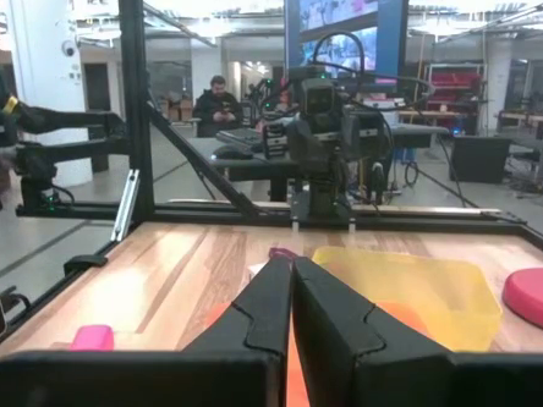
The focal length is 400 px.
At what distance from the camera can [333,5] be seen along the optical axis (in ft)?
4.273

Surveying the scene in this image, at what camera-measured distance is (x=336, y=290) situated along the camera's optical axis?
0.083m

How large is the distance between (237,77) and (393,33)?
3.500m

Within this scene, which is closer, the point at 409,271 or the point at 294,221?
the point at 409,271

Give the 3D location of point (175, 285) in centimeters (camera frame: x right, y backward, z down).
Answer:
(-13.4, -54.4, 11.4)

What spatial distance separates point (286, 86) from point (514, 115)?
4.569 meters

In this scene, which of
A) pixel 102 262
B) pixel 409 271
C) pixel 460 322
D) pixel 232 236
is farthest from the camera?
pixel 232 236

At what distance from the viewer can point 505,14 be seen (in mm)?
4238

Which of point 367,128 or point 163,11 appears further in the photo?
point 163,11

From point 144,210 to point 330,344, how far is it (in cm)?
78.3

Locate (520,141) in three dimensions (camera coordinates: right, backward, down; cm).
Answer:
(263.1, -428.9, -66.2)

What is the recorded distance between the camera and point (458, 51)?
14.413 feet

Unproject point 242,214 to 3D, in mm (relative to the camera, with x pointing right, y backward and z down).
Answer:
(-60, -810, 22)

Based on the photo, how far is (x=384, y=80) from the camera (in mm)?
1148

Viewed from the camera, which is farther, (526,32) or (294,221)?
(526,32)

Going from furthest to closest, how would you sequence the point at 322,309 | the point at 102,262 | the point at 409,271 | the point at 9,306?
the point at 102,262, the point at 409,271, the point at 9,306, the point at 322,309

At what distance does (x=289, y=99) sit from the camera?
724 millimetres

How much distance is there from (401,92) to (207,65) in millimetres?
3581

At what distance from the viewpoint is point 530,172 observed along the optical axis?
433.8 centimetres

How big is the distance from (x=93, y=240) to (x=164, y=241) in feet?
0.675

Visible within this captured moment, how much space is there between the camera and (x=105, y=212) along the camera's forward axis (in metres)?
0.810

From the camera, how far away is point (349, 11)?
123.9cm

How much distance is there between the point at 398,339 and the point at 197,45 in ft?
15.390
